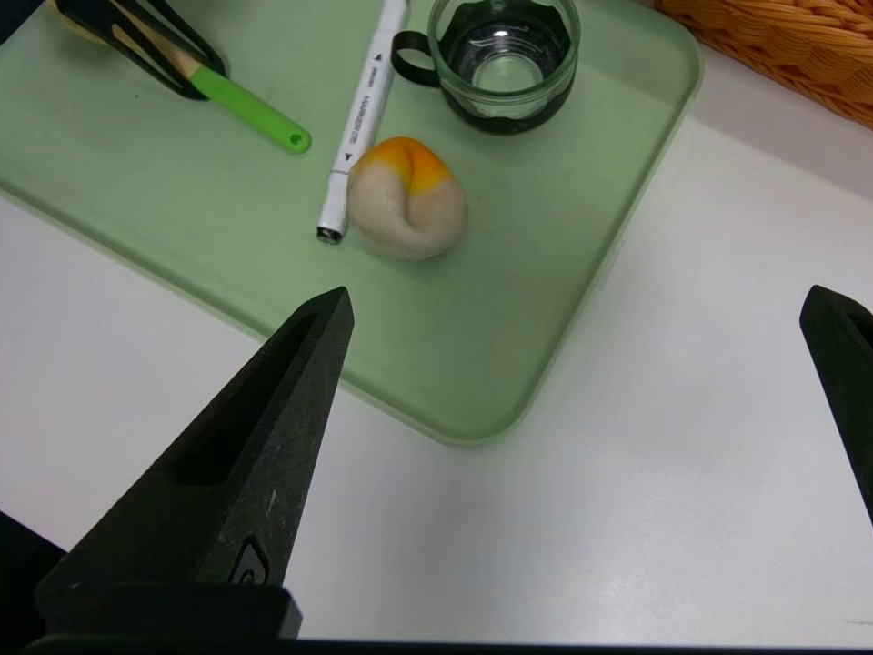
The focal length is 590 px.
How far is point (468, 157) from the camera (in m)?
0.34
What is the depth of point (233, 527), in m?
0.07
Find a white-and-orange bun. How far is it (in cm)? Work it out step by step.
Pixel: (404, 198)
Edges: (361, 158), (450, 247)
Span in the image = sqrt((450 - 361)^2 + (247 - 158)^2) = 126 px
Real span ≈ 6.0 cm
Distance = focal length * real span / span in the image = 590 * 6.0 / 126 = 28.1 cm
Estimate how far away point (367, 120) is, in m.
0.33
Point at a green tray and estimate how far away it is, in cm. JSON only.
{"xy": [133, 162], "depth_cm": 33.7}
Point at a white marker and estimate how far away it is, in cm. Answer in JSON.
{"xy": [376, 71], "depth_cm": 33.2}
